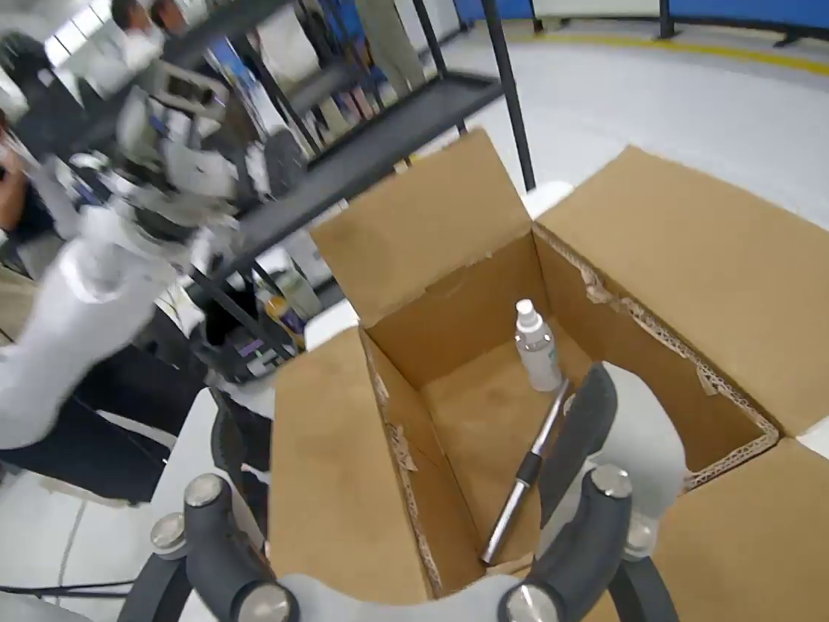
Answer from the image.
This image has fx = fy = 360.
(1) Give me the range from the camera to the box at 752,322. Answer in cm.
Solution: 22.6 cm or so.
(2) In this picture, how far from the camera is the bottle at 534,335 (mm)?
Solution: Around 373 mm.
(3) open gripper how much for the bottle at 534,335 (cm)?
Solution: I'd say 3.9 cm.
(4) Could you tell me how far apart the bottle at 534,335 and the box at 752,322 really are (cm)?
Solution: About 18.0 cm, straight-line.
